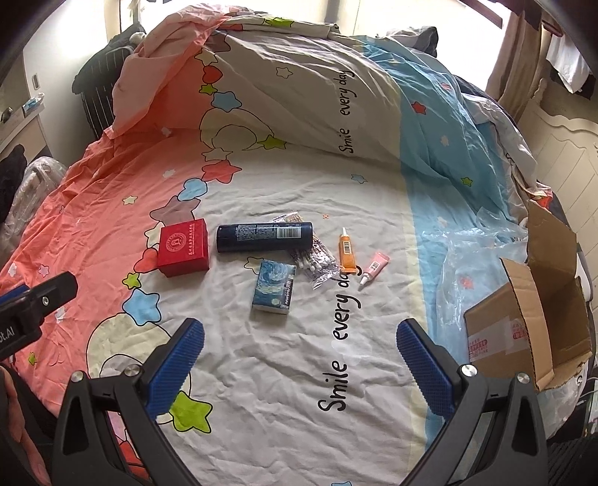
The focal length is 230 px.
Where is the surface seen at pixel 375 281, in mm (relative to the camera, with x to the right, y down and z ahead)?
(110, 38, 323)

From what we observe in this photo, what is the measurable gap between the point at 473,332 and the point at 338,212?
306mm

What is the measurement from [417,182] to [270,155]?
1.122 feet

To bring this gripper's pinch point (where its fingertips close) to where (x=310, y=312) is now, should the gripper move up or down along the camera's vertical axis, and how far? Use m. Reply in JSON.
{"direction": "down", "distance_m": 0.036}

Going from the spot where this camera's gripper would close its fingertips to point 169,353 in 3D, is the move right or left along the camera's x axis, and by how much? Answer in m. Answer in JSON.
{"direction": "left", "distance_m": 0.055}

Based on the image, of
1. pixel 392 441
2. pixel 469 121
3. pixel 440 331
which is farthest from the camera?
pixel 469 121

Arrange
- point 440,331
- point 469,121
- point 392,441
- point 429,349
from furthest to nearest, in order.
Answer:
point 469,121
point 440,331
point 392,441
point 429,349

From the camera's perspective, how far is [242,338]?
0.844ft

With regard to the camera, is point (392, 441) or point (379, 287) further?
point (379, 287)

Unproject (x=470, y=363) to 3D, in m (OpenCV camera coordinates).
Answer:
(0.267, 0.169, 0.254)

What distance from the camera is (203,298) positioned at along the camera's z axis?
27.8 centimetres

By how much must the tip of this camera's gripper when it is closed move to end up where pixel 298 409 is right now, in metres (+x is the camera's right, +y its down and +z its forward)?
(-0.003, 0.141, 0.093)

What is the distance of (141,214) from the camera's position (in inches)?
13.44

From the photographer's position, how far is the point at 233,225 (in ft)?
1.028

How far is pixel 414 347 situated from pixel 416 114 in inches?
19.08

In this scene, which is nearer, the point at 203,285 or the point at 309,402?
the point at 309,402

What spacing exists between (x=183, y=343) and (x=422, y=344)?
0.351ft

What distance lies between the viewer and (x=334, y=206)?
0.395 metres

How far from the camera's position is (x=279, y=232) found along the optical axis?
1.001 ft

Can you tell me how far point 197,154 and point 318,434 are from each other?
55.7 centimetres

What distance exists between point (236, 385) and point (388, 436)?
0.201 m

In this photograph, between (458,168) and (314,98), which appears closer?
(314,98)

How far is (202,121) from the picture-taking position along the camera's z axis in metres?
0.443

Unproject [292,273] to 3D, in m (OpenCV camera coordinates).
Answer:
(-0.009, 0.024, 0.292)

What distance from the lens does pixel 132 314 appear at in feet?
0.819

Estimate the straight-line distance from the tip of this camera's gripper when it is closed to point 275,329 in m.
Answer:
0.153

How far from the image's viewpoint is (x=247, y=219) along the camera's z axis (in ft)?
1.174
